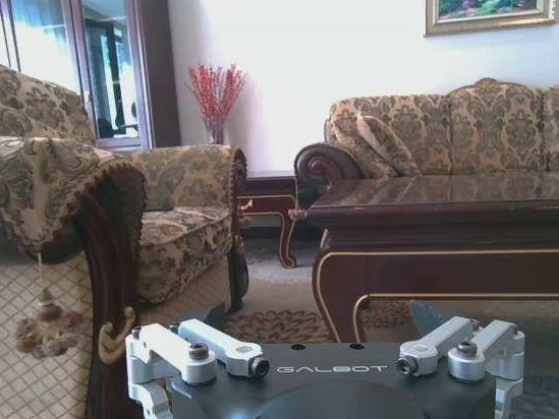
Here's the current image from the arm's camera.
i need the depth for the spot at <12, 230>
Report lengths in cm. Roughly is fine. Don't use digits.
Fifty-nine centimetres.
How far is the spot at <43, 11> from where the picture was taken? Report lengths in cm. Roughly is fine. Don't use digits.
Two hundred seventy-one centimetres.
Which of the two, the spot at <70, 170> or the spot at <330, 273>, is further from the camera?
The spot at <330, 273>.
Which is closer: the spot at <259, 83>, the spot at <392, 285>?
The spot at <392, 285>.
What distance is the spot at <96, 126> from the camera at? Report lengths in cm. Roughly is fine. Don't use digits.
Two hundred seventy-one centimetres.
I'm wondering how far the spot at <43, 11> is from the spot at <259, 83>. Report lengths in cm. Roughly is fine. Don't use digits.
One hundred forty-seven centimetres.
